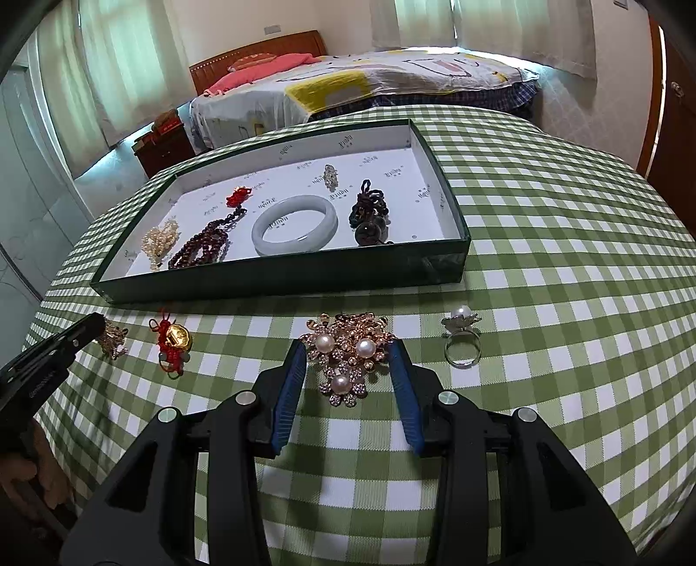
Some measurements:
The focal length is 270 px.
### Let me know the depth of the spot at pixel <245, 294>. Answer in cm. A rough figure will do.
Close to 17 cm.

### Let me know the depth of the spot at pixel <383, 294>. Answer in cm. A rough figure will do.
It's roughly 16 cm from the lens.

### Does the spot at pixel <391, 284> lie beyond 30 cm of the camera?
No

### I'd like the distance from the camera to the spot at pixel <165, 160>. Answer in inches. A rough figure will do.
64 in from the camera.

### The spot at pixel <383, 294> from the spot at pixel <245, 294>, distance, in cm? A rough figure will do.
My estimate is 9 cm.

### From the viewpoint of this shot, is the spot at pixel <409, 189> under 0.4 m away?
Yes

